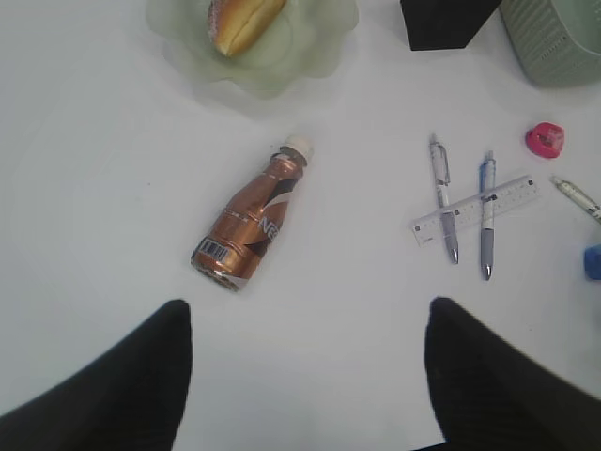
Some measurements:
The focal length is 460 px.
Prompt: In the wrist-mounted camera's frame, is an up or a down shift needed to point at the bread?
Response: up

Prompt: remaining end effector advance to the bread? I need it in mm.
Response: 410

Prompt: For alignment with the bread, is a rightward move of the end effector required?
Response: Nope.

